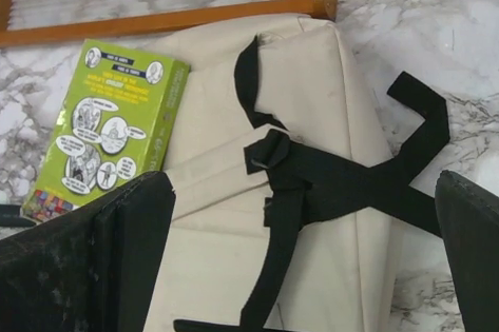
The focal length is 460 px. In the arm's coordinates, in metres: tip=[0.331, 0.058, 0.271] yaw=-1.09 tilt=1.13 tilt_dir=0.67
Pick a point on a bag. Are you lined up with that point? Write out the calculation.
Bag: pixel (273, 289)
Going straight down, the gripper lands at: (413, 206)
Gap right in the image: about -0.106 m
Gap up in the image: about -0.060 m
Image right, in the arm's axes = (cos(yaw), sin(yaw)) = (cos(-1.09), sin(-1.09)) = (0.462, -0.887)
Image up, in the arm's axes = (-sin(yaw), cos(yaw)) = (0.887, 0.462)
Move = gap right * image right + gap up * image up = -0.106 * (0.462, -0.887) + (-0.060) * (0.887, 0.462) = (-0.102, 0.066) m
Target = tip + move = (0.331, 0.058) + (-0.102, 0.066) = (0.229, 0.124) m
Distance to move = sqrt((-0.102)^2 + 0.066^2) = 0.121 m
Lined up (within 0.02 m)? 0.121 >= 0.02, so no
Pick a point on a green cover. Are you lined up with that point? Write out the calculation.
Green cover: pixel (115, 122)
Going straight down, the gripper lands at: (413, 206)
Gap right in the image: about -0.287 m
Gap up in the image: about 0.087 m
Image right, in the arm's axes = (cos(yaw), sin(yaw)) = (cos(-1.09), sin(-1.09)) = (0.462, -0.887)
Image up, in the arm's axes = (-sin(yaw), cos(yaw)) = (0.887, 0.462)
Move = gap right * image right + gap up * image up = -0.287 * (0.462, -0.887) + 0.087 * (0.887, 0.462) = (-0.055, 0.295) m
Target = tip + move = (0.331, 0.058) + (-0.055, 0.295) = (0.276, 0.353) m
Distance to move = sqrt((-0.055)^2 + 0.295^2) = 0.300 m
Lined up (within 0.02 m)? 0.300 >= 0.02, so no
